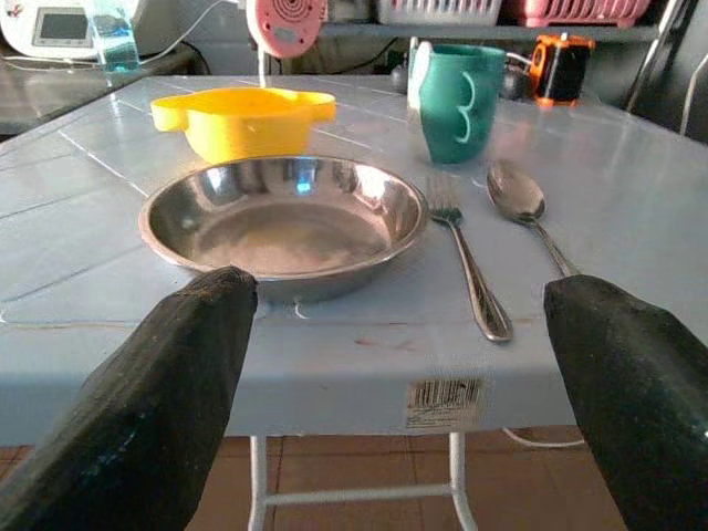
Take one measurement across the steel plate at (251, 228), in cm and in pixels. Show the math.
Real span ≈ 14.5 cm
Opposite edges: (141, 228), (422, 228)
Apparent span = 422 - 141 = 281 px
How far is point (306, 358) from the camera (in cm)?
19.5
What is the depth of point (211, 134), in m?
0.329
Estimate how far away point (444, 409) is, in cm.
20.0
